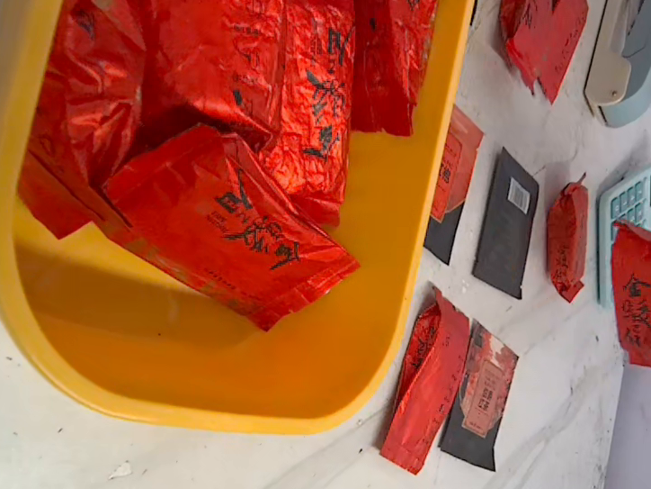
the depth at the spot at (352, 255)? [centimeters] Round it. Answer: 26 centimeters
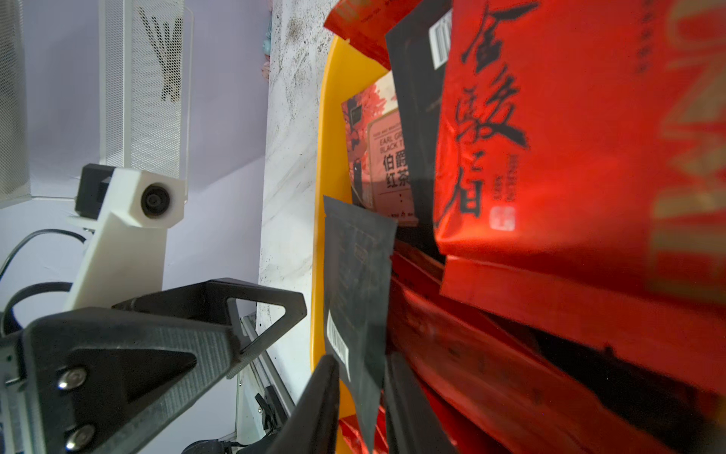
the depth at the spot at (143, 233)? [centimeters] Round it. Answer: 16 centimeters
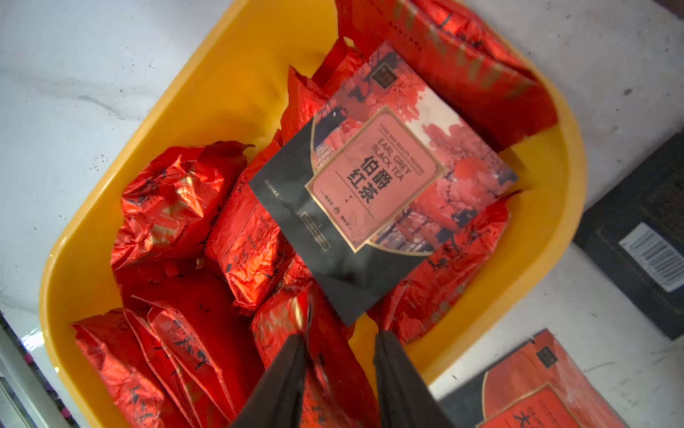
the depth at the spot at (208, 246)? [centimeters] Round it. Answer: 15 centimeters
